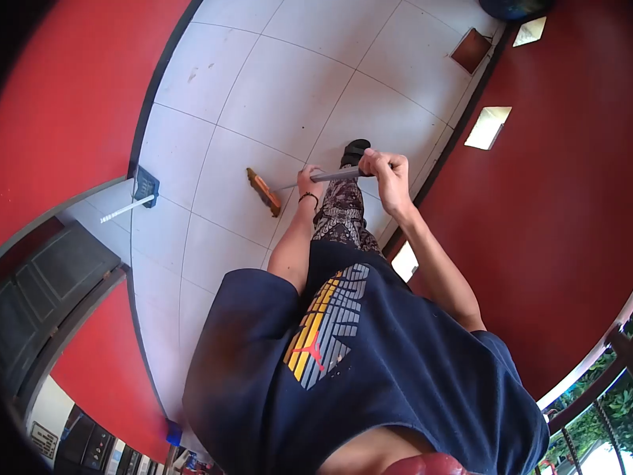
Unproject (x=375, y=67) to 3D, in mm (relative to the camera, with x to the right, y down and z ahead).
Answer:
(299, -939, 1070)

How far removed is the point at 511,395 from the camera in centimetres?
15.6

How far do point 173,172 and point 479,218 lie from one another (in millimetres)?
1890

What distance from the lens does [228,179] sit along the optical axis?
1386 millimetres

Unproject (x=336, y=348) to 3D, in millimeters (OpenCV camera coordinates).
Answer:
(19, 116, 236)

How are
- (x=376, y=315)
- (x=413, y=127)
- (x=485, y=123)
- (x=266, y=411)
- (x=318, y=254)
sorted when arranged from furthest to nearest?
(x=413, y=127) → (x=485, y=123) → (x=318, y=254) → (x=376, y=315) → (x=266, y=411)

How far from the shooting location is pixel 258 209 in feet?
4.703

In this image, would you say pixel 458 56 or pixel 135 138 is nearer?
pixel 458 56

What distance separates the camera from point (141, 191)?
1475 millimetres

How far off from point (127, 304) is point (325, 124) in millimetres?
2411

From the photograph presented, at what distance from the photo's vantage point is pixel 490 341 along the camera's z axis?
0.274 metres

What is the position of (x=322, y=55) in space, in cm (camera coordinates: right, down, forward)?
(-0.1, -100.5, 106.2)

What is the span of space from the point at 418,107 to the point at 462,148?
1.122 feet

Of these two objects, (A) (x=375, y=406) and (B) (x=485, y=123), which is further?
(B) (x=485, y=123)

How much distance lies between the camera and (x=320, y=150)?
127.3cm

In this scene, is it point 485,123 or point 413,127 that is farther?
point 413,127

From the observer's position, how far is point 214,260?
5.400 ft

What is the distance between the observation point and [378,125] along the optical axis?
120.1 cm

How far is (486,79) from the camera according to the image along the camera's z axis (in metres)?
0.929

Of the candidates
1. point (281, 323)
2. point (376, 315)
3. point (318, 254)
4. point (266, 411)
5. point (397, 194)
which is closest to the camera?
point (266, 411)

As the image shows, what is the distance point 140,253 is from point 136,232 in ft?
0.619

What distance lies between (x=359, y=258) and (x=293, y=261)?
8.40 inches

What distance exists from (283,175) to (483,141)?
1.127m
